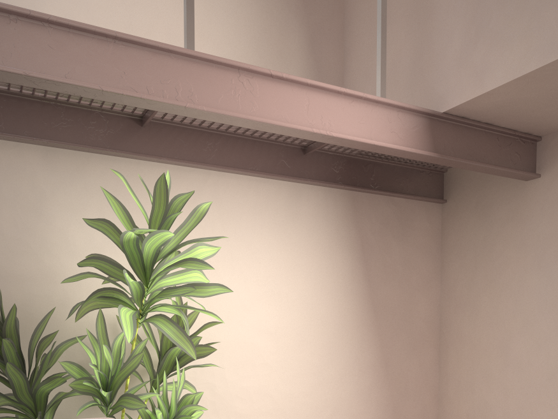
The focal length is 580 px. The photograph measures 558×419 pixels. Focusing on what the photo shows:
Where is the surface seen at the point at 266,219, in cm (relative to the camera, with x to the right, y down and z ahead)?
(-6, 5, 316)

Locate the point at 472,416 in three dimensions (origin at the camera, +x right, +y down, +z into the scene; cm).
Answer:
(115, 120, 323)

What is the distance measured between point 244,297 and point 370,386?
957mm

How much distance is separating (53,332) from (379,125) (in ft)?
5.36

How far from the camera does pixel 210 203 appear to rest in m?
2.36

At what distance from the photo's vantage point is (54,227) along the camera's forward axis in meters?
2.67

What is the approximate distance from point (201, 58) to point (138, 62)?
23cm

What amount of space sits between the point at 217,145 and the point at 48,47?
42.9 inches

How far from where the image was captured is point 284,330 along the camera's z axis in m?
3.09

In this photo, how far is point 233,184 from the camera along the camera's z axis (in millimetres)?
3104

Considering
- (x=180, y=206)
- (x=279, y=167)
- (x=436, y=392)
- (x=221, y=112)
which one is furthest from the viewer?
(x=436, y=392)

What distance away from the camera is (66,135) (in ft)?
9.06

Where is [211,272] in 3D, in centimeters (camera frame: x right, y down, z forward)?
(-34, 31, 296)

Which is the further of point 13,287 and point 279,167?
point 279,167

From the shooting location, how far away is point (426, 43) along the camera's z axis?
3.02 meters

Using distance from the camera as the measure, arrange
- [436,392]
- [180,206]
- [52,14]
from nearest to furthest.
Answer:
[180,206] → [52,14] → [436,392]

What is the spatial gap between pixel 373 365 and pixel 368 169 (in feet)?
3.75

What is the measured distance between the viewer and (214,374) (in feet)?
9.39

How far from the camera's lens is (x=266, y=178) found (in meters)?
3.19

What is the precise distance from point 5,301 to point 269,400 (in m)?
1.35

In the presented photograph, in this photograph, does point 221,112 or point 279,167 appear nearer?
point 221,112

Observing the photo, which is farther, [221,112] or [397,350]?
[397,350]

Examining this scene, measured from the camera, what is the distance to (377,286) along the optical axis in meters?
3.42
